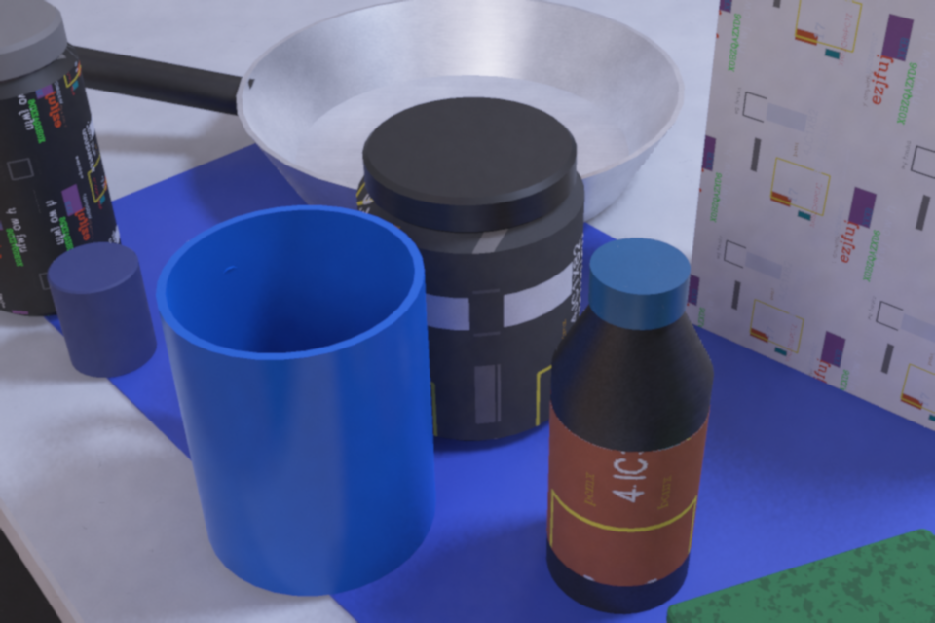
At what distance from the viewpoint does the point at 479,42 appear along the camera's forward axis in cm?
74.8

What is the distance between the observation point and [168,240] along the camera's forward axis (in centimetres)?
61.5

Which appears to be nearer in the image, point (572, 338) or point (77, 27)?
point (572, 338)

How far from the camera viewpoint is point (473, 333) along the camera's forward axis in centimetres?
45.1

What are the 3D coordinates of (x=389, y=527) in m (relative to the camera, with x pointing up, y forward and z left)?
(-0.076, 0.424, 0.027)

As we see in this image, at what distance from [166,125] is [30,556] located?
33.3 cm

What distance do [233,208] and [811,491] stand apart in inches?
13.12

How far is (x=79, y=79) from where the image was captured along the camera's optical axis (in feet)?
1.723

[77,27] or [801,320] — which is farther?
[77,27]

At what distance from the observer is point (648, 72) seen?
68.2 cm

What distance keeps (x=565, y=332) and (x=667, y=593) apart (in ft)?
0.360

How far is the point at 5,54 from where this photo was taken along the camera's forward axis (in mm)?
488

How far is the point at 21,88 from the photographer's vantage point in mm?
498

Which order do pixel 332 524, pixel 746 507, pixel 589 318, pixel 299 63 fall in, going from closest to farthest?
pixel 589 318
pixel 332 524
pixel 746 507
pixel 299 63

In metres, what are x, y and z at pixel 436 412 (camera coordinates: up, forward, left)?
(-0.040, 0.478, 0.012)

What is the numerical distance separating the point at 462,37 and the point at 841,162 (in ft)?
1.125

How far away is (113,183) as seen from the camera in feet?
2.184
